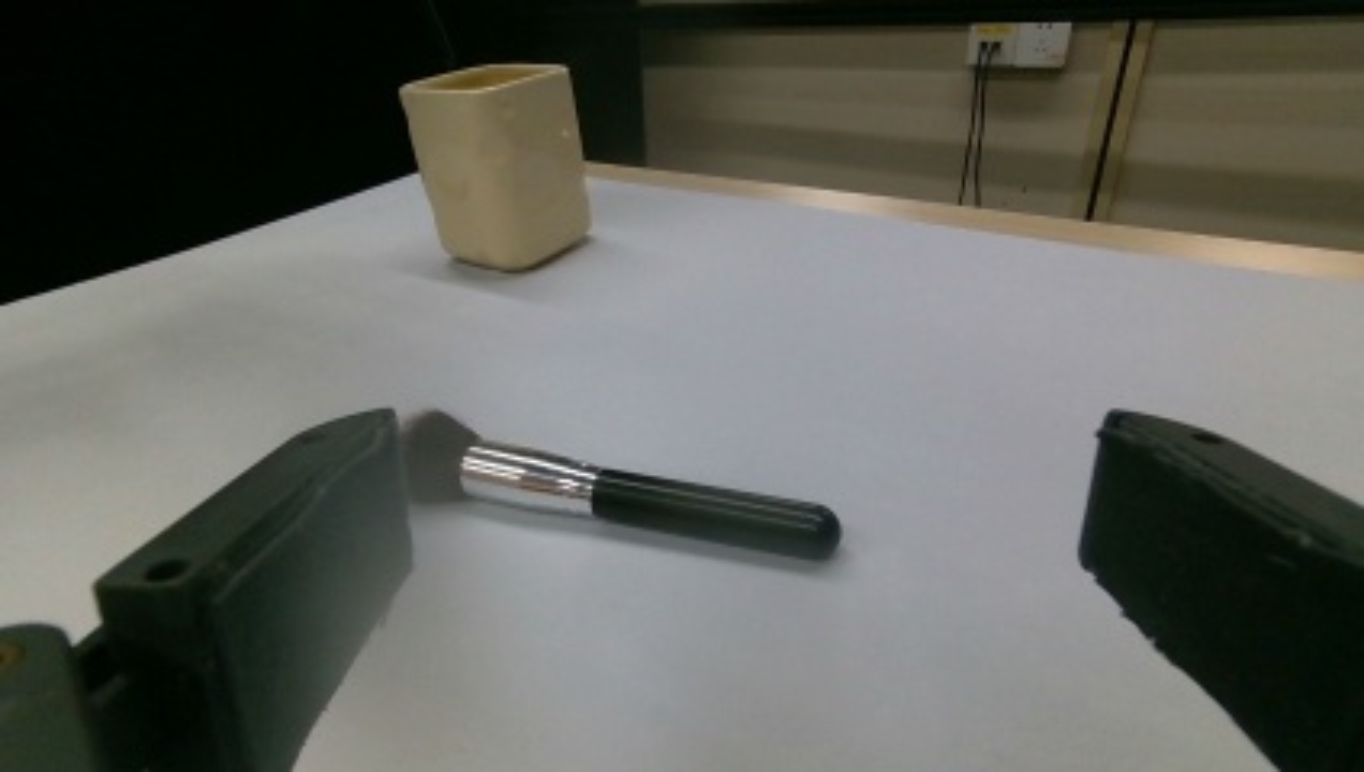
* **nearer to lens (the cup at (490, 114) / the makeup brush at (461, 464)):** makeup brush
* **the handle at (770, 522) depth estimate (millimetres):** 215
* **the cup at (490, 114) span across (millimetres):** 95
